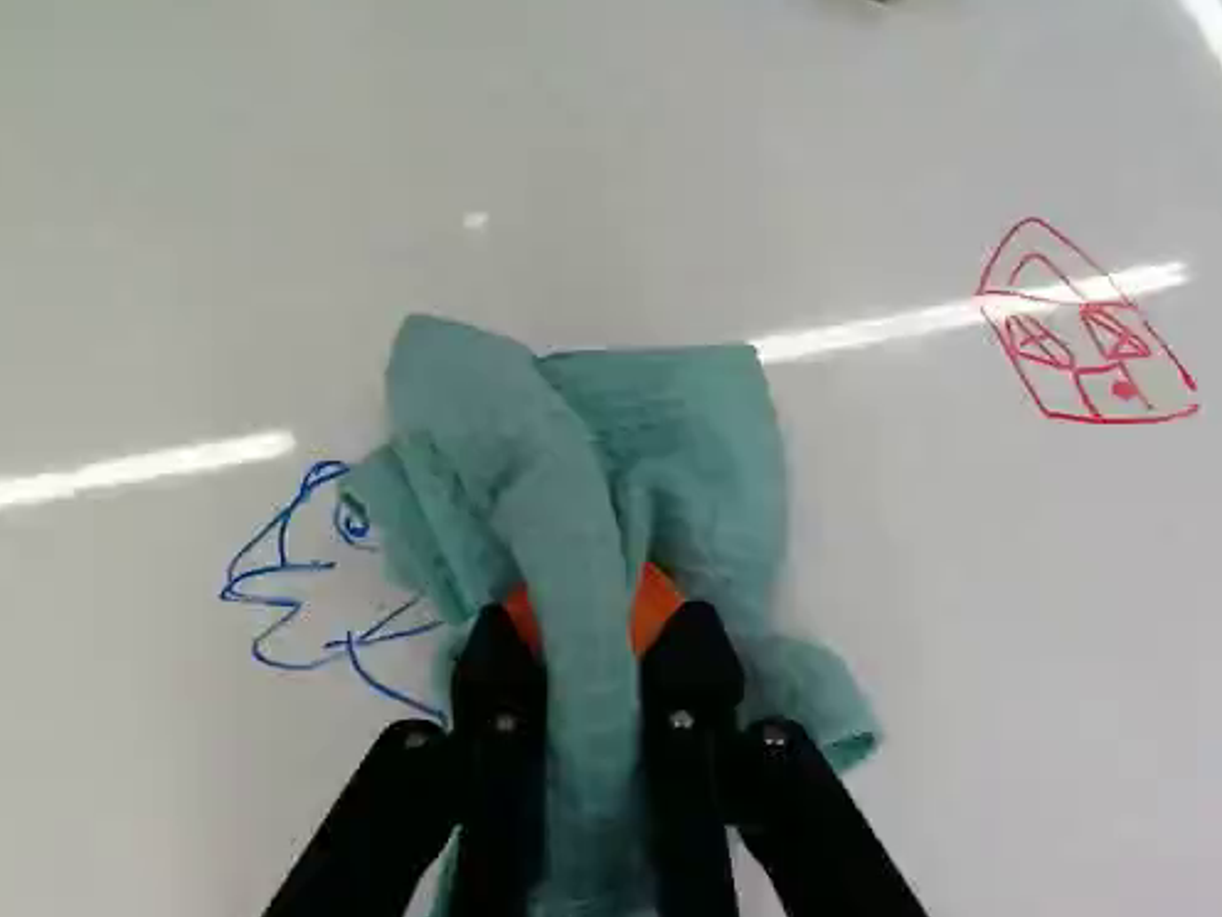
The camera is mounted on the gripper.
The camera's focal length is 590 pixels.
For a two-finger grasp, how wide is the red house-like drawing at (1090, 348)?
a) 2.9 cm
b) 5.2 cm
c) 9.4 cm
c
Tell me the distance from the viewpoint to the blue drawing at (311, 587).
a) 12.9 cm
b) 21.6 cm
c) 36.2 cm
b
How far away from the viewer does the red house-like drawing at (1090, 348) sit?
a) 16.7 cm
b) 34.5 cm
c) 24.0 cm
c
